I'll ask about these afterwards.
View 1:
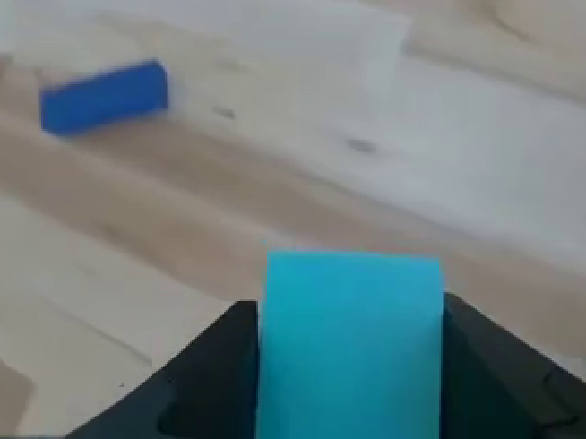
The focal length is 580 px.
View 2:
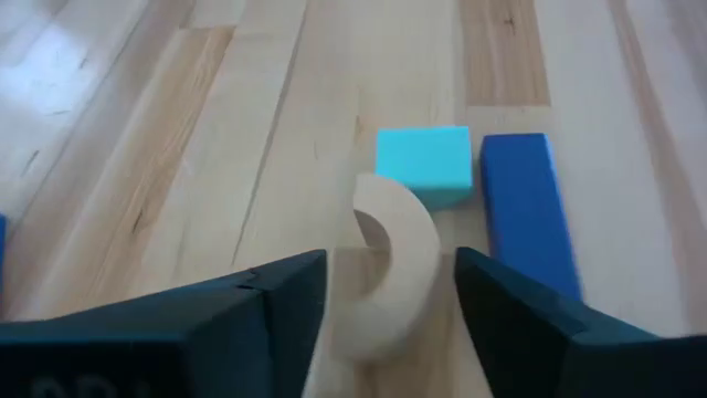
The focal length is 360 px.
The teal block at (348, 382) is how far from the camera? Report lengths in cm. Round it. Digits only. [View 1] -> 9
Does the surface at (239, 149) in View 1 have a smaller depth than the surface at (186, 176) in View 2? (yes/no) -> No
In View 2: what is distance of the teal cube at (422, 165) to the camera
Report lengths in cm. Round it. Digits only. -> 14
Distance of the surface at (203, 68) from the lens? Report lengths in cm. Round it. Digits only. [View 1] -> 33
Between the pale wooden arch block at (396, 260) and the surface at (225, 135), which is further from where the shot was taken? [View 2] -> surface at (225, 135)
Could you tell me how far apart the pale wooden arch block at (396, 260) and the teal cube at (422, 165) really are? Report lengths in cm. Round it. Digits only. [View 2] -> 4
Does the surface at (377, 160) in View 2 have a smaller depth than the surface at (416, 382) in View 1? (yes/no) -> No
